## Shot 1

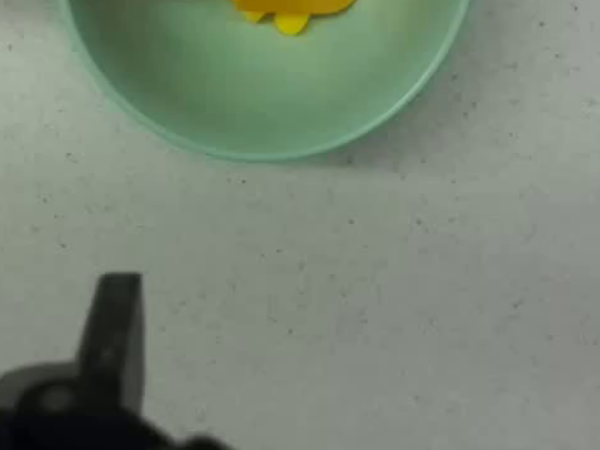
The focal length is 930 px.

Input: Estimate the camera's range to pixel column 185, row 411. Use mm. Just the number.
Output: 553
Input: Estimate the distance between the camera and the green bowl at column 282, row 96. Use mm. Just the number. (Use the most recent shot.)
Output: 441
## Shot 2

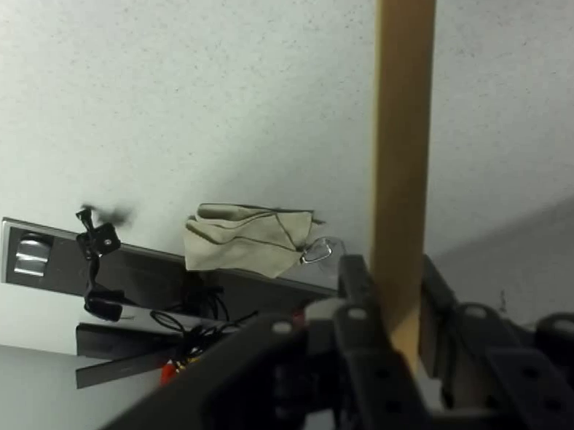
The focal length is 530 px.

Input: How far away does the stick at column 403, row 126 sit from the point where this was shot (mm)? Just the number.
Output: 131
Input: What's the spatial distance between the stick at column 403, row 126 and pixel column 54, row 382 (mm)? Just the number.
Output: 1732
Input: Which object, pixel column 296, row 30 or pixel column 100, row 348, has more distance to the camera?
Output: pixel column 100, row 348
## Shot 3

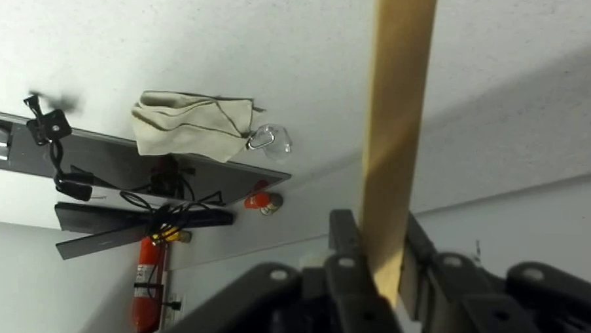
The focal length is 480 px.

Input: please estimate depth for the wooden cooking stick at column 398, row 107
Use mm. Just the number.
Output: 129
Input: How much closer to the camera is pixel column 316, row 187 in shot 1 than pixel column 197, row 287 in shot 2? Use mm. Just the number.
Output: 402
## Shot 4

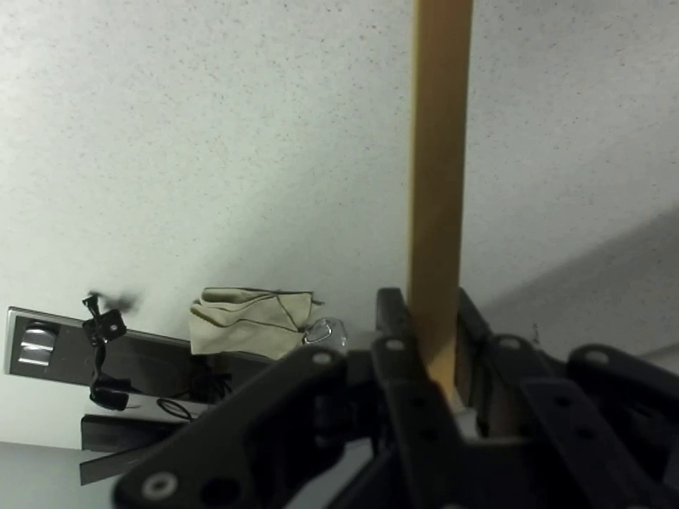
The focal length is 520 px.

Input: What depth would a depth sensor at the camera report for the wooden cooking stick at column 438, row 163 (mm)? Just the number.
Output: 132
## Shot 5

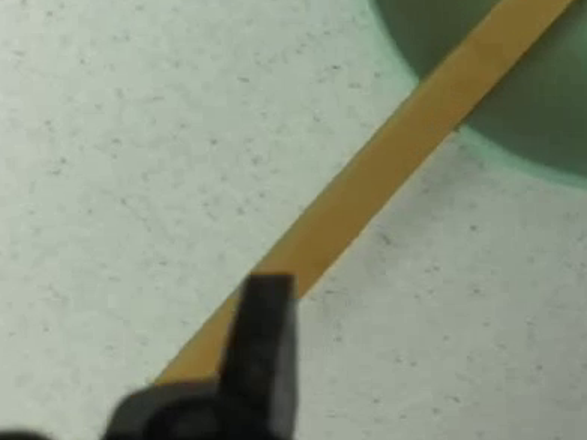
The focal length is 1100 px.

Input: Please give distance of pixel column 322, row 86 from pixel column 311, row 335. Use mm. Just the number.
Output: 103
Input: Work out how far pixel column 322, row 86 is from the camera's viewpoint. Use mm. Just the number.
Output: 400
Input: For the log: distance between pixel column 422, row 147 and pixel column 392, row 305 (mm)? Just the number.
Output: 135
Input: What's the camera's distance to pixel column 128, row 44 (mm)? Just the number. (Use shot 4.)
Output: 319
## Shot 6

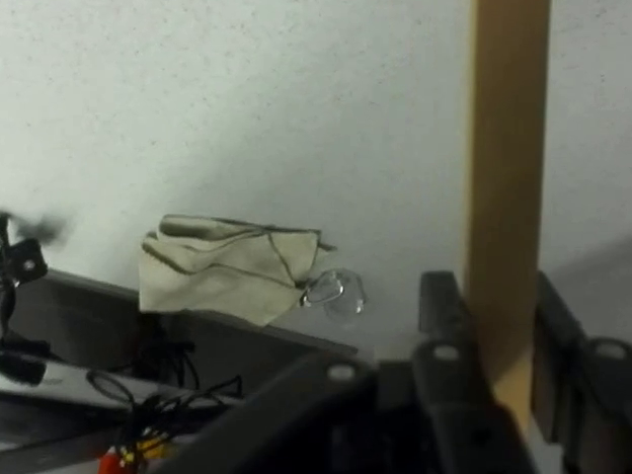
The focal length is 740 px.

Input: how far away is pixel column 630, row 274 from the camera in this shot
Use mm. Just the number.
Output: 605
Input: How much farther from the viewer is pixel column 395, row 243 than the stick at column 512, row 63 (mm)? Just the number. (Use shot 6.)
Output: 491
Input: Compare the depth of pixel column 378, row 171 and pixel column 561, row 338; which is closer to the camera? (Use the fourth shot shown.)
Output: pixel column 378, row 171
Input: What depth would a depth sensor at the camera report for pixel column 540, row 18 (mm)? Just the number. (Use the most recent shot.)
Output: 127
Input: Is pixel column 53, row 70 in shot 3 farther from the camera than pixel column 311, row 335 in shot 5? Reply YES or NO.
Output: YES
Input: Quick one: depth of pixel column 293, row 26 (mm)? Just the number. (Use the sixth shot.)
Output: 398
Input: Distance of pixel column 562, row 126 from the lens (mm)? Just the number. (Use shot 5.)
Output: 339
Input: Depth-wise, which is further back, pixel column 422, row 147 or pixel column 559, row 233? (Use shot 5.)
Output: pixel column 559, row 233
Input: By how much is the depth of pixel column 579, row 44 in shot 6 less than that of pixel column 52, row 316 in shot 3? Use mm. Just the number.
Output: 1152
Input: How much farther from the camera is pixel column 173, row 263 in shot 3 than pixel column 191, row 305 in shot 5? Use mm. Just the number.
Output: 1151
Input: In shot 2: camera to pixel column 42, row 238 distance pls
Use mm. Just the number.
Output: 711
